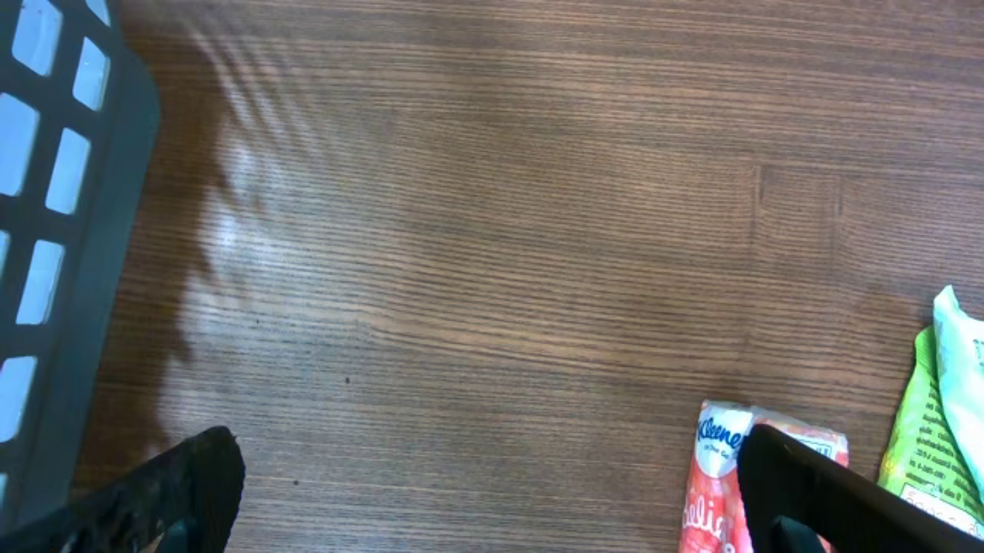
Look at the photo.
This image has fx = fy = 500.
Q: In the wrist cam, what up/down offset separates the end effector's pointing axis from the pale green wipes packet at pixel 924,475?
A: Move 8.0 cm down.
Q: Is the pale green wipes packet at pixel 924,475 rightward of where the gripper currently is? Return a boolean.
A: true
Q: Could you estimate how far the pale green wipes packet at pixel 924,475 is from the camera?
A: The depth is 19.1 cm.
